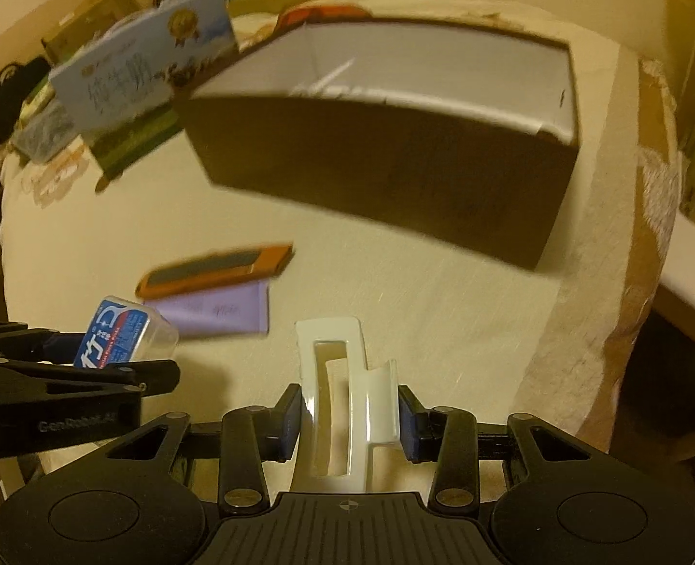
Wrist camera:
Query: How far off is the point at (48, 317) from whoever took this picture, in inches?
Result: 12.2 inches.
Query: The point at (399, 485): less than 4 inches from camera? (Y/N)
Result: N.
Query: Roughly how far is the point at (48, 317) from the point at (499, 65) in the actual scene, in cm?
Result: 59.4 centimetres.
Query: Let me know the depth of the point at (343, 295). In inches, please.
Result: 10.5 inches.
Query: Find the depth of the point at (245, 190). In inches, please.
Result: 13.9 inches.
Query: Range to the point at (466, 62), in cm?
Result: 35.4 centimetres.
